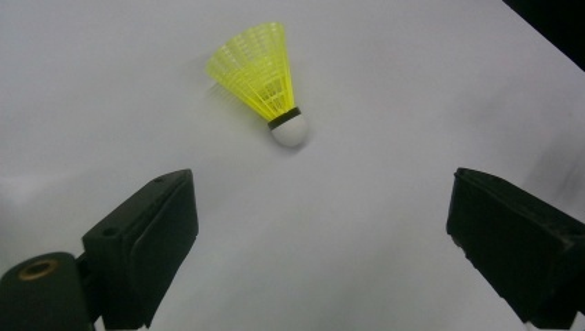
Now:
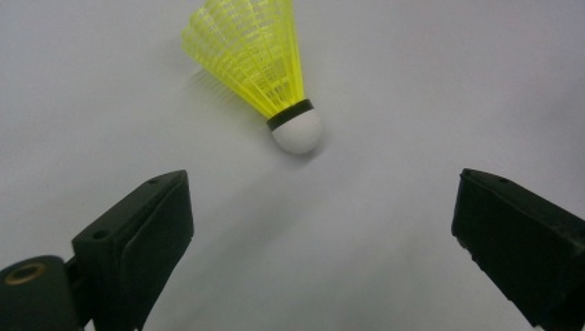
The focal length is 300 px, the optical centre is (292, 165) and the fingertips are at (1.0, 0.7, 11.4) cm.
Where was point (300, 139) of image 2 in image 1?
[292, 136]
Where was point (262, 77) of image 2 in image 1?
[264, 92]
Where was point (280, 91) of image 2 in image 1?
[277, 101]
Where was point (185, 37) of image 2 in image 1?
[210, 65]
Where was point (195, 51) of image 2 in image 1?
[216, 73]
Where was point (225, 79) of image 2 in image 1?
[237, 92]
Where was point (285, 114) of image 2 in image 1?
[281, 118]
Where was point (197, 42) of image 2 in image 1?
[218, 67]
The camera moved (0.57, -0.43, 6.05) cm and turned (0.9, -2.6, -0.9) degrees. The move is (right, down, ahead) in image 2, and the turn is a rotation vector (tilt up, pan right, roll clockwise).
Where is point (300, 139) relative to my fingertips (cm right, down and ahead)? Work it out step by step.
Same point in image 1: (292, 136)
Lens distortion: small
Without the rotation = (292, 136) rotated by (-0.9, 2.6, 0.9) degrees = (306, 141)
Parallax in x = 306 - 300 = 6 px, too small to triangulate
Estimated depth ≈ 15.4 cm
Right of the camera = (x - centre x) · depth / focal length = (300 - 292) · 15.4 / 300 = 0.4 cm
Down from the camera = (y - centre y) · depth / focal length = (139 - 165) · 15.4 / 300 = -1.3 cm
Offset = (right, down, depth) - fingertips = (0.4, -1.3, 15.4) - (1.0, 0.7, 11.4) = (-0.6, -2.0, 4.0) cm
Would closing now pinch that exact spot? no
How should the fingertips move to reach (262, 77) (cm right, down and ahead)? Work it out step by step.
Same point in image 1: (264, 92)
Lens distortion: small
Without the rotation = (264, 92) rotated by (-0.9, 2.6, 0.9) degrees = (279, 97)
Parallax in y = 97 - 77 = 20 px
Pixels from centre = 97 - 165 = -68 px
Depth = (focal length · move down - pixels from centre · move ahead) / parallax = (300 · (-0.43) - (-68) · 6.05) / 20 = (-129 - (-411.4)) / 20 = 282.4 / 20 = 14.1 cm
Right of the camera = (x - centre x) · depth / focal length = (262 - 292) · 14.1 / 300 = -1.4 cm
Down from the camera = (y - centre y) · depth / focal length = (77 - 165) · 14.1 / 300 = -4.1 cm
Offset = (right, down, depth) - fingertips = (-1.4, -4.1, 14.1) - (1.0, 0.7, 11.4) = (-2.4, -4.8, 2.7) cm
Would closing now pinch that exact spot? no
